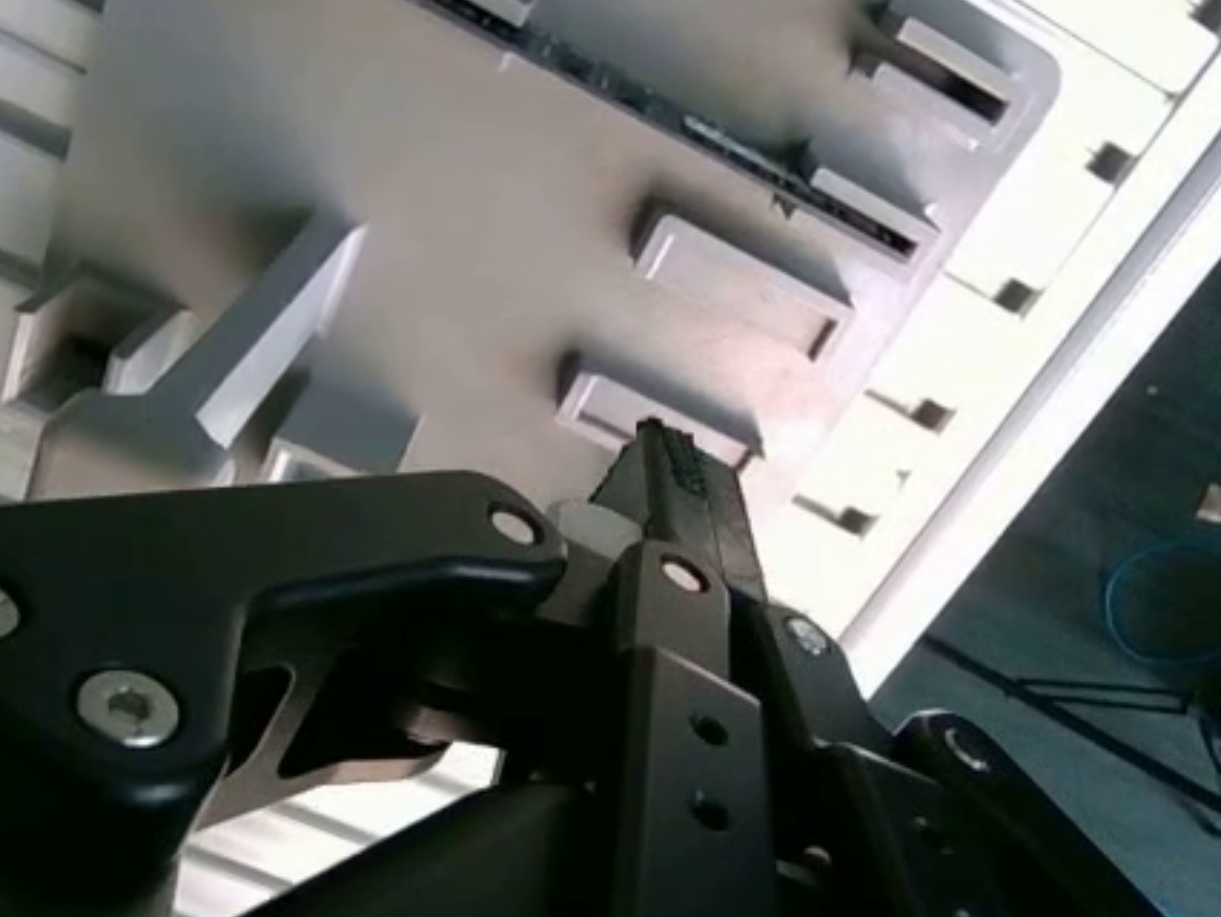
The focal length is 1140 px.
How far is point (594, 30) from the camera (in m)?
0.272
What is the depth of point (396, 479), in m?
0.115
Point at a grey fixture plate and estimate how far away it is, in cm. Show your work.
Pixel: (267, 90)
Edges: (63, 172), (977, 208)
Size in the image = sqrt((977 - 63)^2 + (208 - 172)^2) = 915 px
Physical size ≈ 23.8 cm
Distance from the camera = focal length * physical size / size in the image = 1140 * 23.8 / 915 = 29.7 cm
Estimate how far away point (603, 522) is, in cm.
14.2
